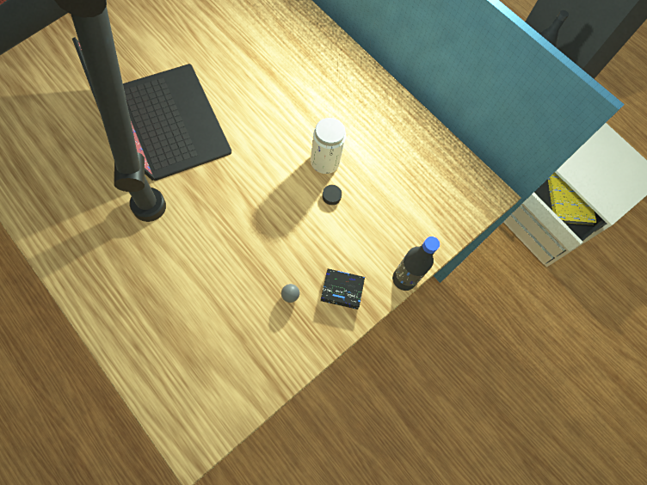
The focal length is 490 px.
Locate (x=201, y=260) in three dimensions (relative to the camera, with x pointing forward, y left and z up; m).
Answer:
(1.157, 0.287, -0.041)

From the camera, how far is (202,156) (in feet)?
4.08

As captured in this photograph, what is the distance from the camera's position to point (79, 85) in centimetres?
130.7

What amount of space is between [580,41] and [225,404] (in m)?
1.84

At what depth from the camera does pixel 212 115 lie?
129.3 cm

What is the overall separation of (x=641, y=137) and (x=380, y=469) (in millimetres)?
1994

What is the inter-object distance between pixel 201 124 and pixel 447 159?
0.66m

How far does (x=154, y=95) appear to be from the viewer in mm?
1300

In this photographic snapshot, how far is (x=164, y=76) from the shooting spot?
1.33 m

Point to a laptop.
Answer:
(171,120)

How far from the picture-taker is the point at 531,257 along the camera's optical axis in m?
2.11

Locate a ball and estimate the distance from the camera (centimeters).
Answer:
(290, 293), 110.1 centimeters

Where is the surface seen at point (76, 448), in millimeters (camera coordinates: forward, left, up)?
(1693, 850, -708)

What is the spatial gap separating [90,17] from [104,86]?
13.5 centimetres

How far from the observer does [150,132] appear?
4.124 ft

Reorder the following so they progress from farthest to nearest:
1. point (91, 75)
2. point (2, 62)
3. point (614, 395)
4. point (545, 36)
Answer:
point (614, 395)
point (545, 36)
point (2, 62)
point (91, 75)

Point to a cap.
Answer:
[331, 194]

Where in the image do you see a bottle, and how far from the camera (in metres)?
(415, 264), 1.029 metres

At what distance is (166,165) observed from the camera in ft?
4.02

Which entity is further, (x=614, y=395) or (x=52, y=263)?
(x=614, y=395)

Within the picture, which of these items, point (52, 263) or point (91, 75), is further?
point (52, 263)
